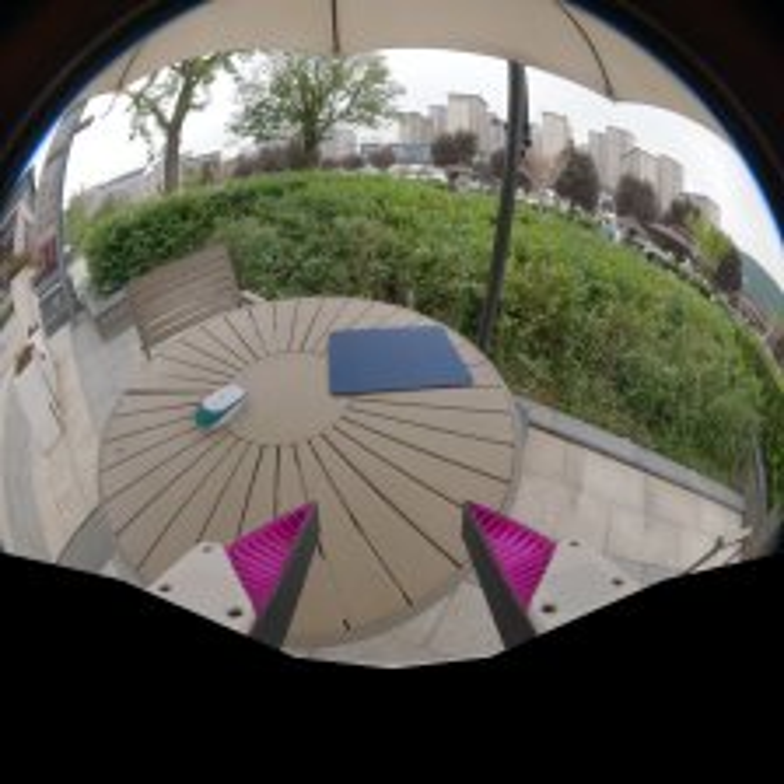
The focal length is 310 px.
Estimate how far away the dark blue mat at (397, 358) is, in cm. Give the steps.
True size ≈ 25.1 cm
Endpoints: (332, 363), (461, 354)
Apparent size = √((461 − 332)² + (363 − 354)²) = 129 px
Distance = focal length × true size ÷ apparent size = 310 × 25.1 ÷ 129 = 60.3 cm
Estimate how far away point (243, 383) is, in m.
0.503
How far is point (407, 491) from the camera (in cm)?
36.5
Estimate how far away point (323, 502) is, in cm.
34.7
